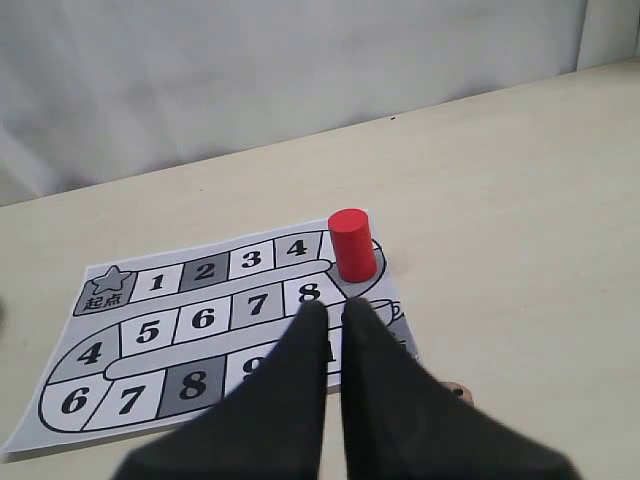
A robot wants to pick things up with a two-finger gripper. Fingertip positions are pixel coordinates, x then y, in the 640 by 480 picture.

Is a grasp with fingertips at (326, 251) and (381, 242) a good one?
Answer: Yes

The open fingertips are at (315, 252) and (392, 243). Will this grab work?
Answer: Yes

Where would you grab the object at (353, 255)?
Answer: [[322, 254], [384, 241]]

